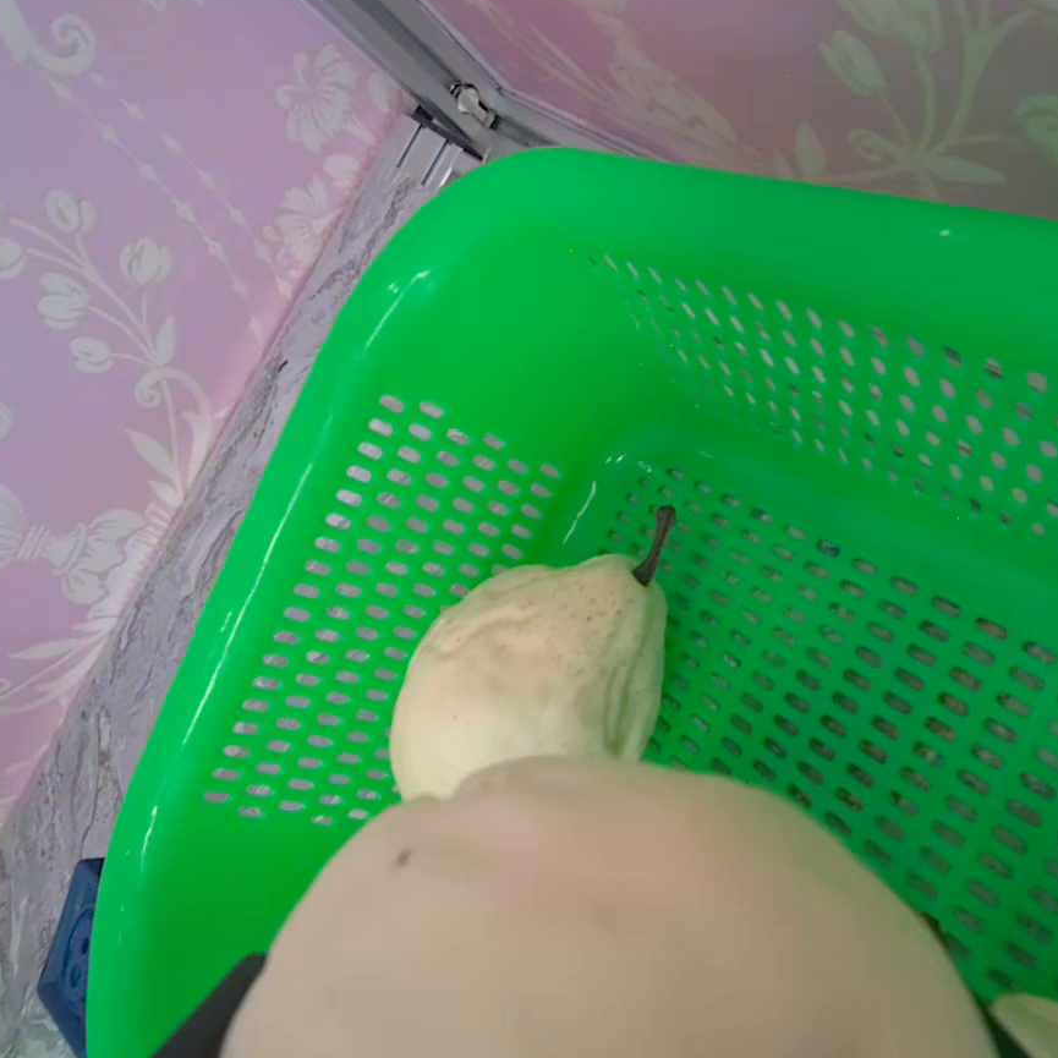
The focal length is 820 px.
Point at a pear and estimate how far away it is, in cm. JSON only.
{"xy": [532, 674], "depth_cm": 20.1}
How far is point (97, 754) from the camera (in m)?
0.463
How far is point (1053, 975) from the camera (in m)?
0.176
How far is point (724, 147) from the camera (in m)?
0.301
